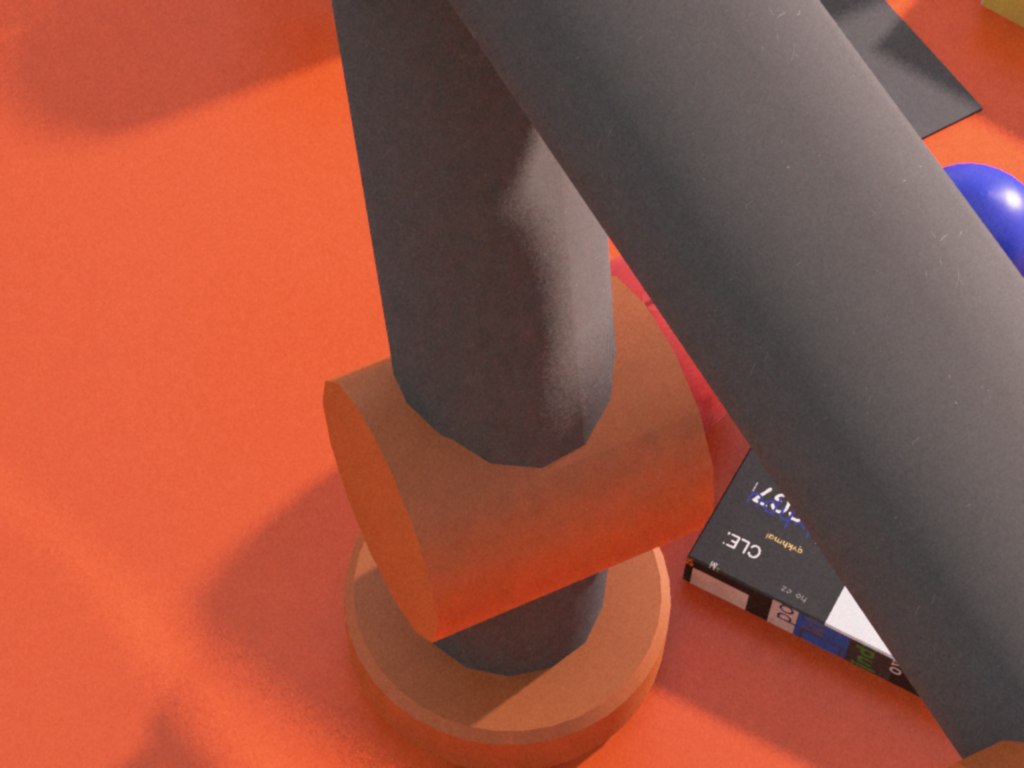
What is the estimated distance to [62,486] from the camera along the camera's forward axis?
95.3 cm

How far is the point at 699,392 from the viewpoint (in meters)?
0.919

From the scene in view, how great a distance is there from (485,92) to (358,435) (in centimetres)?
17.1

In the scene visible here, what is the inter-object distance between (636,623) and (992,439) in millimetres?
402

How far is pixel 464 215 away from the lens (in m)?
0.676

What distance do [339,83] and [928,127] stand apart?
0.925 feet

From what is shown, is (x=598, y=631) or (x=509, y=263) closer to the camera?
(x=509, y=263)

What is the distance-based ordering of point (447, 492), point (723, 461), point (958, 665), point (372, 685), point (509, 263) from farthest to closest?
1. point (723, 461)
2. point (372, 685)
3. point (447, 492)
4. point (509, 263)
5. point (958, 665)

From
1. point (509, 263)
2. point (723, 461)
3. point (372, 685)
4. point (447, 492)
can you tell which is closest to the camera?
point (509, 263)

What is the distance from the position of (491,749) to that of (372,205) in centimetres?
26.0

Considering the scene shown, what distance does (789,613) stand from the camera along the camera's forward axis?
2.995ft

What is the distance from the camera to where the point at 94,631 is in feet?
3.009

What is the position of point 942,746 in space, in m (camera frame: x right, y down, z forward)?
(0.173, 0.146, 0.901)

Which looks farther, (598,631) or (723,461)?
(723,461)

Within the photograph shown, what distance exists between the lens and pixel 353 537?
0.944 meters

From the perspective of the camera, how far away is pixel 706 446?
0.776m

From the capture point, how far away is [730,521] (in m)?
0.929

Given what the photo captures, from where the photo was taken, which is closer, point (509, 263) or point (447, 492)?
point (509, 263)

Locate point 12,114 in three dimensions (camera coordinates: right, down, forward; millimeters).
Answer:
(-236, -127, 1059)

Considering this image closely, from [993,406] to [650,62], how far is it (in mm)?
115

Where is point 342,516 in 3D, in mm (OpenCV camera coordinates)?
(-72, 56, 949)

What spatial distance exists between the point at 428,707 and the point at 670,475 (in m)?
0.157

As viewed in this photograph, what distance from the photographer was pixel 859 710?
908mm
